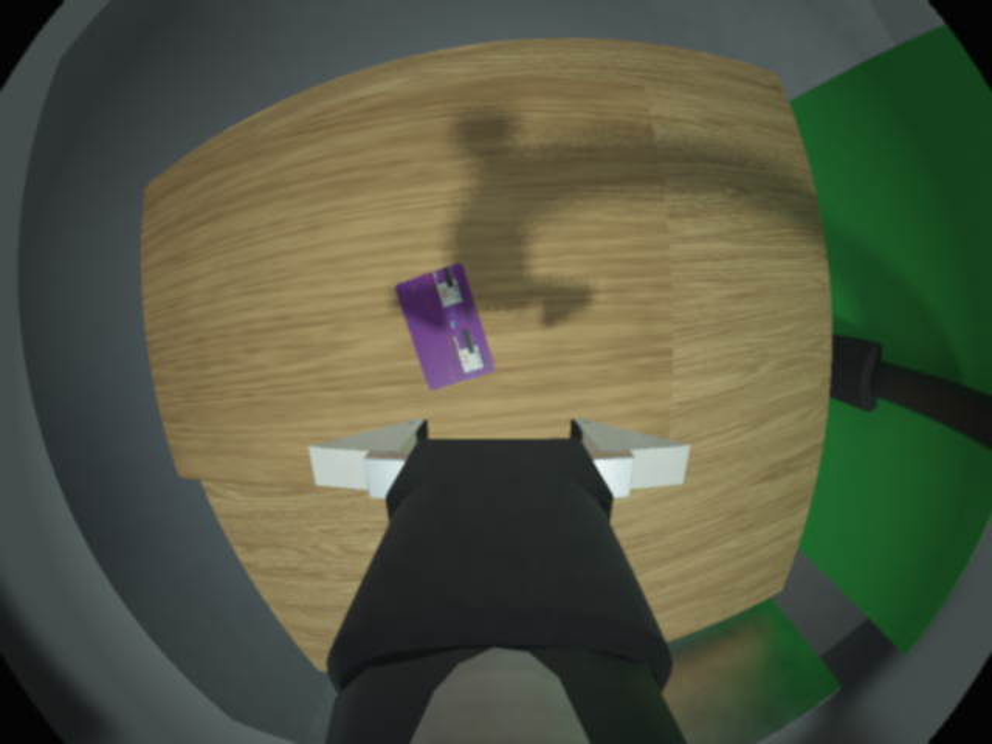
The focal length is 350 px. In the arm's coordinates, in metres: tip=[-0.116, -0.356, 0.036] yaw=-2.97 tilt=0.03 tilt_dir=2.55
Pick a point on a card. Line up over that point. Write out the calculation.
Card: at (445, 326)
Where the gripper would land: (496, 379)
Offset right in the picture ≈ -0.038 m
Offset up in the picture ≈ 0.041 m
Picture right, in the arm's axes = (cos(yaw), sin(yaw)) = (cos(-2.97), sin(-2.97)) = (-0.985, -0.171)
Picture up, in the arm's axes = (-sin(yaw), cos(yaw)) = (0.171, -0.985)
Move = offset right * picture right + offset up * picture up = -0.038 * (-0.985, -0.171) + 0.041 * (0.171, -0.985) = (0.044, -0.034) m
New position = tip + move = (-0.116, -0.356) + (0.044, -0.034) = (-0.072, -0.390) m
Length of the move = sqrt(0.044^2 + (-0.034)^2) = 0.056 m
Lined up to begin with (within 0.02 m)? 0.056 >= 0.02, so no
